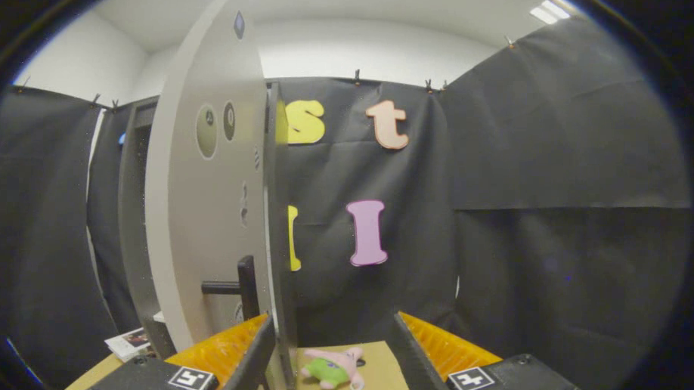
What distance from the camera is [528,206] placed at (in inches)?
24.25

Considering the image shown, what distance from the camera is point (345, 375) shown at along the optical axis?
527 millimetres

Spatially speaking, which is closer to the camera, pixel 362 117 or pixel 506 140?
pixel 506 140

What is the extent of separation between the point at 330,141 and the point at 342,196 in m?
0.265

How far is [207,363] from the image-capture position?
0.233 ft

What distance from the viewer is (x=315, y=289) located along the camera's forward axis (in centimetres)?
95.9

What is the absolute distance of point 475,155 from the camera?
0.831m

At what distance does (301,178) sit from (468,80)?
2.782 ft

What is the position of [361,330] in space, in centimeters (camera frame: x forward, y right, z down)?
(96.1, 8.1, 71.3)

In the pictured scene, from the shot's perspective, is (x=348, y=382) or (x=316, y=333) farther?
(x=316, y=333)

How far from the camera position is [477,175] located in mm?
833

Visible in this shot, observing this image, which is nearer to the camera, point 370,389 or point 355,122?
point 370,389

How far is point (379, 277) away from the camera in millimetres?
982

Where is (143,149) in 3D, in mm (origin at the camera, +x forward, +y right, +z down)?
(465, -530, -164)

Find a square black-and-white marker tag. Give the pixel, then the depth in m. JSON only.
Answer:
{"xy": [190, 380], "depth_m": 0.049}

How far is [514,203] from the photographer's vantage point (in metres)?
0.668

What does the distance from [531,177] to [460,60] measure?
3.642 feet

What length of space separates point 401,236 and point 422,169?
1.109 ft
